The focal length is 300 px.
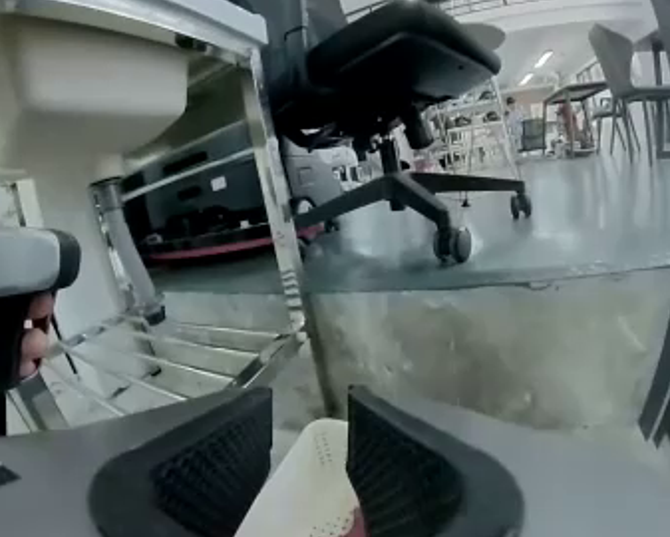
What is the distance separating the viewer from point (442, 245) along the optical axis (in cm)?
49.3

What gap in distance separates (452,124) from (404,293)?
5691 millimetres

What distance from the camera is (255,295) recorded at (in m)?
0.598

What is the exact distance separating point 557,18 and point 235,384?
6.776 m

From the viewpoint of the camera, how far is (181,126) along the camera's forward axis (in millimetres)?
544

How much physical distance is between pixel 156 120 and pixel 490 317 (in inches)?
22.80

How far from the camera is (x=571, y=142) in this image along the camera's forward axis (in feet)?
8.356

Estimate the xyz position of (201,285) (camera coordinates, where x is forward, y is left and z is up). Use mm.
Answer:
(714, 334, -46)

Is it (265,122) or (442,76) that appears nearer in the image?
(265,122)

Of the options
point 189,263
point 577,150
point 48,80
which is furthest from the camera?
point 577,150

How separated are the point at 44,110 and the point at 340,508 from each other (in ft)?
2.128

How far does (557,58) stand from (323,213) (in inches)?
283.71

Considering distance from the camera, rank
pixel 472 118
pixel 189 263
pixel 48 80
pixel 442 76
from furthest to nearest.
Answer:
pixel 472 118
pixel 189 263
pixel 442 76
pixel 48 80

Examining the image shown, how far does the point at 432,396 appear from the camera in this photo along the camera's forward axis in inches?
20.54

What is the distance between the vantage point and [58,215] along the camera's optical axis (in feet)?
2.181

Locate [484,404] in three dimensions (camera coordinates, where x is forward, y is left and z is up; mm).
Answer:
(487, -263, -241)

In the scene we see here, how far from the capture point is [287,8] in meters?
0.448

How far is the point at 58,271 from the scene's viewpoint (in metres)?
0.089

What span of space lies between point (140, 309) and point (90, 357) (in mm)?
395

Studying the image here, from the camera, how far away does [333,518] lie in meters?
0.385

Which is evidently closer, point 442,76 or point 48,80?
point 48,80

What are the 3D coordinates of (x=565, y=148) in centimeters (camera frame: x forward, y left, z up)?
(273.1, -255.7, 126.3)

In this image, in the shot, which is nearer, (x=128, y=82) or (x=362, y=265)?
(x=128, y=82)
